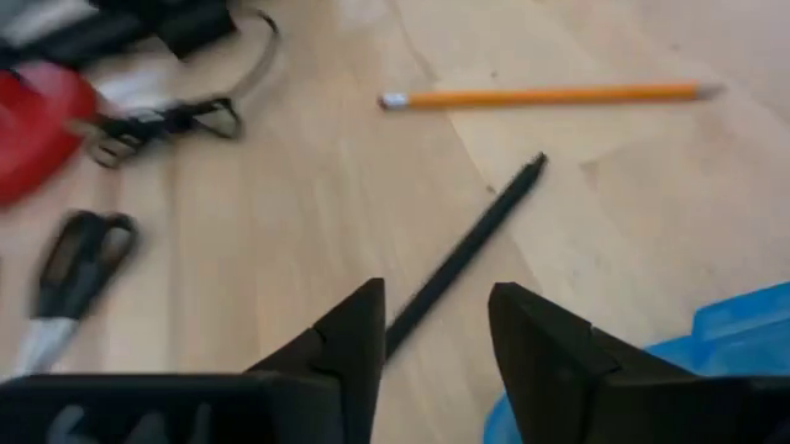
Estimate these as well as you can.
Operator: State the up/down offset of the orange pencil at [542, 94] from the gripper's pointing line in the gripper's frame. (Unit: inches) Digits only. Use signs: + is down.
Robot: -1.7
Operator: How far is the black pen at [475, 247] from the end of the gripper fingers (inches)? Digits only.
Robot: 3.6
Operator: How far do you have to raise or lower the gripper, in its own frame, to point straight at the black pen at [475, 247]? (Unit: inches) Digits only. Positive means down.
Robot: 1.0
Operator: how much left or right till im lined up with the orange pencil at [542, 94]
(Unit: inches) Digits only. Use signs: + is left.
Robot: -2.9
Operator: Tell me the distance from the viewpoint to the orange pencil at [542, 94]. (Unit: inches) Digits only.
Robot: 9.0
